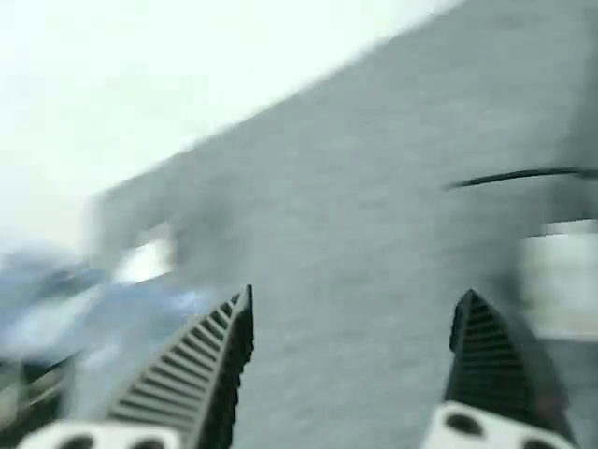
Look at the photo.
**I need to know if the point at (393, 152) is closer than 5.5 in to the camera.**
Nope

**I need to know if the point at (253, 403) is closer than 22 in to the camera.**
Yep

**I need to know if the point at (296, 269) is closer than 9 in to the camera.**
Nope

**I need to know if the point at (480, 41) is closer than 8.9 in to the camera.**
Nope

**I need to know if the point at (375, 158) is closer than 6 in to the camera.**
Nope

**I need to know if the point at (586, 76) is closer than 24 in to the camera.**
Yep

